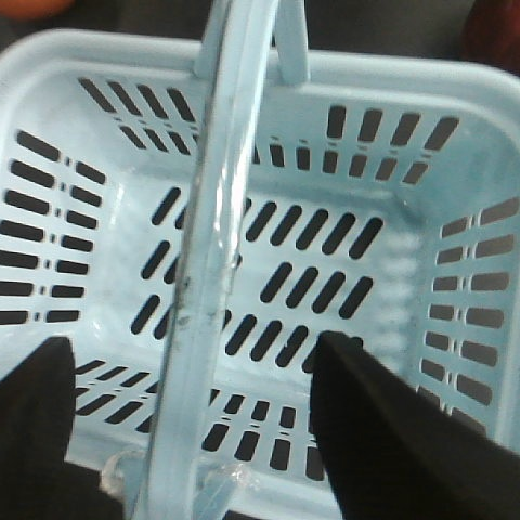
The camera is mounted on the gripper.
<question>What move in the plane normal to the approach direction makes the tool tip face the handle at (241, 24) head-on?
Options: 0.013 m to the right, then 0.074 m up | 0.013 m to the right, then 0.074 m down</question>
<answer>0.013 m to the right, then 0.074 m up</answer>
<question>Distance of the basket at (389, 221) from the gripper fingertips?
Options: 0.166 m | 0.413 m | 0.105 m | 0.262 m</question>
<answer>0.262 m</answer>
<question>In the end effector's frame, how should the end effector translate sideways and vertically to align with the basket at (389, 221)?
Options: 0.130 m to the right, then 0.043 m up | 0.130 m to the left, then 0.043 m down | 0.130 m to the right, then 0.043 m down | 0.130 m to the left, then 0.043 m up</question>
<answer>0.130 m to the right, then 0.043 m down</answer>
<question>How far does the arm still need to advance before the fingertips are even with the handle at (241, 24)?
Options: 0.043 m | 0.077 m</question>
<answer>0.043 m</answer>
